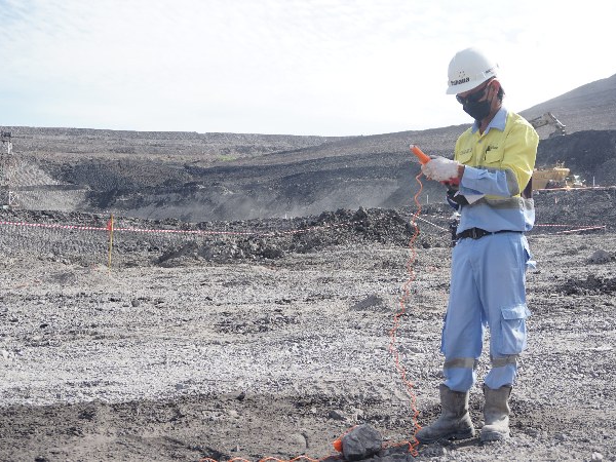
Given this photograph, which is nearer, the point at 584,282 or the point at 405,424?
the point at 405,424

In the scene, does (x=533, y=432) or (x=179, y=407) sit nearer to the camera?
(x=533, y=432)

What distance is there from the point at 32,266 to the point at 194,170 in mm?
33191

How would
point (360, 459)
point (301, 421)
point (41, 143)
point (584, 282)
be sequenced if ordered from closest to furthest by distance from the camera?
1. point (360, 459)
2. point (301, 421)
3. point (584, 282)
4. point (41, 143)

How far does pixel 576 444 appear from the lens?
4.28 meters

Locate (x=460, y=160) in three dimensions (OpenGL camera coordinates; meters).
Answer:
(0.97, 0.45, -4.74)

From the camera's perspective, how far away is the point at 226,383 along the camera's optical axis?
6008mm

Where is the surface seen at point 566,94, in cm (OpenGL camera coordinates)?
(2475, 1304, -7103)

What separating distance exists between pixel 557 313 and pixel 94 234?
634 inches

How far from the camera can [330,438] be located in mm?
4674

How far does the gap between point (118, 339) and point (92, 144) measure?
6389cm

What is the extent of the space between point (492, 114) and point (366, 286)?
26.2 feet

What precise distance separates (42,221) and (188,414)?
1910cm

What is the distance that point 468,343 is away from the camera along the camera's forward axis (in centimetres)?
441

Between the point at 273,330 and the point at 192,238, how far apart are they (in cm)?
1426

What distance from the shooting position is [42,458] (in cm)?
435

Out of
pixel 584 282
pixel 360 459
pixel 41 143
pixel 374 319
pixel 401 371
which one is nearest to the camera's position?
pixel 360 459

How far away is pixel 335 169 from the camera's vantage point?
41758 millimetres

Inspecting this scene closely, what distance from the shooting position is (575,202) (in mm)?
26390

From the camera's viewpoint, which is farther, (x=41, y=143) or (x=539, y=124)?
(x=41, y=143)

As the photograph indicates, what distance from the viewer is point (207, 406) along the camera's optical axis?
17.5 ft

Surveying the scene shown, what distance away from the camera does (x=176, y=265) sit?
16160mm

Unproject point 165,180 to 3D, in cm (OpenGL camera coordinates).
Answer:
(-879, 314, -4639)
